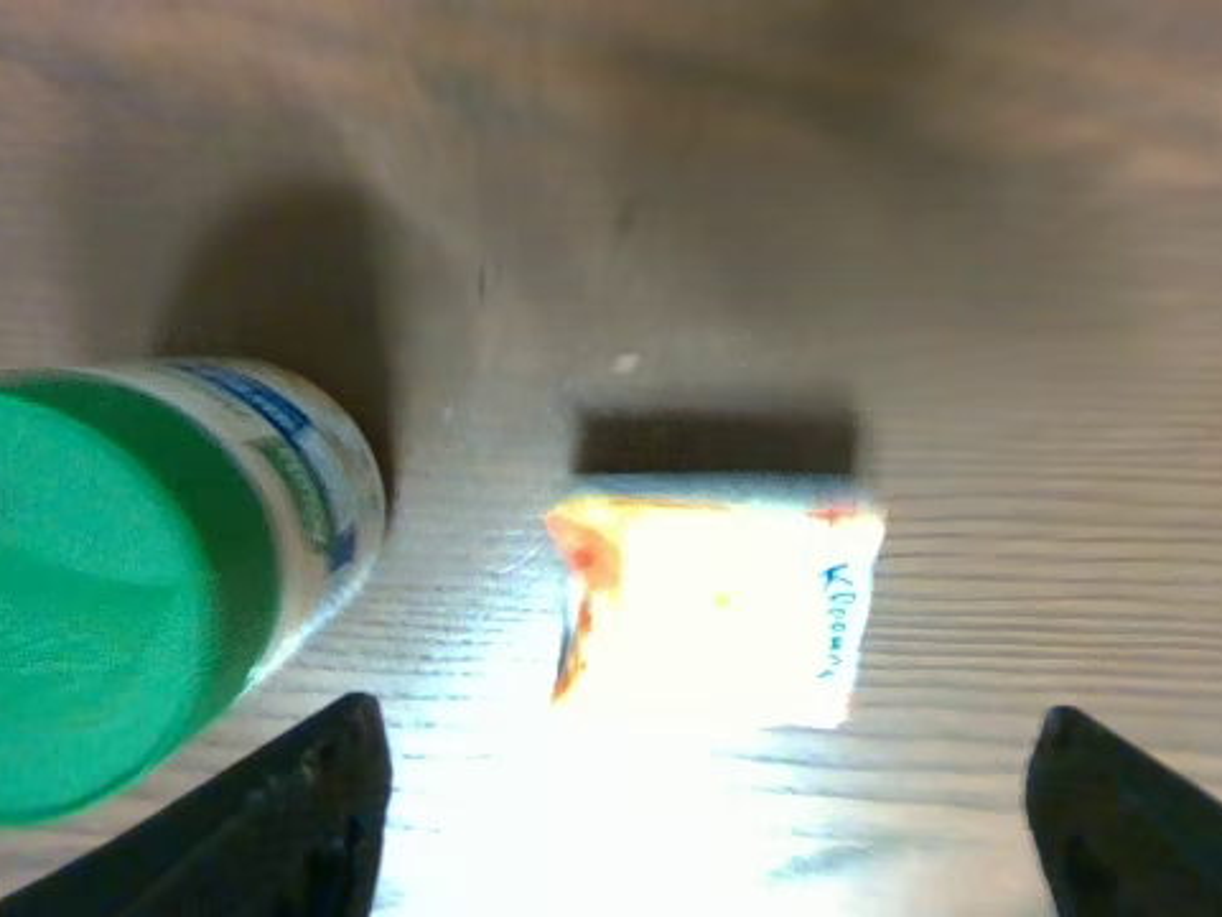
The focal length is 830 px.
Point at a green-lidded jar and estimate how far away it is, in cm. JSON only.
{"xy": [141, 505], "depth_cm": 11.3}
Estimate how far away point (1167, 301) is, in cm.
20.5
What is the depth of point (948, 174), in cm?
19.6
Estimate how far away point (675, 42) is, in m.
0.186
